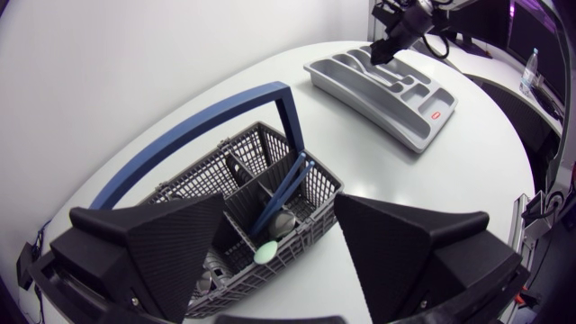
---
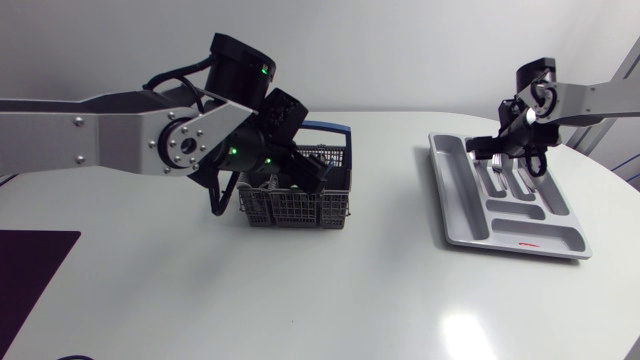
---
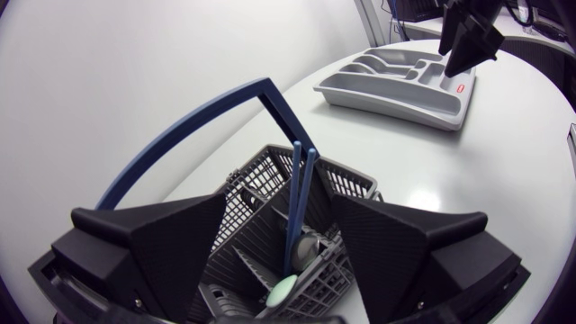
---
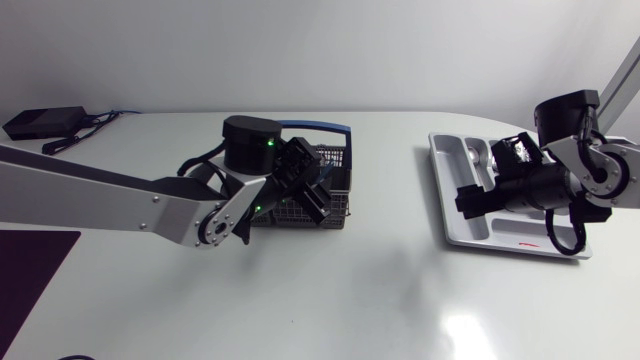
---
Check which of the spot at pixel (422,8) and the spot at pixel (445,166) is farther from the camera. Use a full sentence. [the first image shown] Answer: Looking at the spot at pixel (422,8) and the spot at pixel (445,166), the one further back is the spot at pixel (445,166).
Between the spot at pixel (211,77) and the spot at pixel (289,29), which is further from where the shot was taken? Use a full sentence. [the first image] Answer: As for the spot at pixel (289,29) and the spot at pixel (211,77), the farther away is the spot at pixel (289,29).
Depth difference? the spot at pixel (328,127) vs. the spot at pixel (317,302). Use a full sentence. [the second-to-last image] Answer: The depth of the spot at pixel (328,127) exceeds that of the spot at pixel (317,302) by 31.3 centimetres.
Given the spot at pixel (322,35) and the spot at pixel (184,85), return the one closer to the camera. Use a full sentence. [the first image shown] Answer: Between the spot at pixel (322,35) and the spot at pixel (184,85), the one closer to the camera is the spot at pixel (184,85).
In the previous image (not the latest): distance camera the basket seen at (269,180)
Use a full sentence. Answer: The camera depth at the basket seen at (269,180) is 25.6 centimetres.
